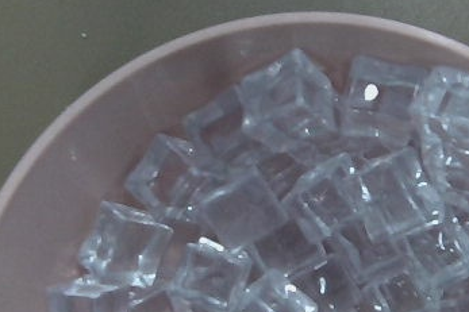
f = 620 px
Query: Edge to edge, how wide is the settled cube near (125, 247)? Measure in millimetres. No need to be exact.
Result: 25 millimeters
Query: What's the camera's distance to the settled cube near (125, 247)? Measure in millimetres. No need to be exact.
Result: 214 millimeters
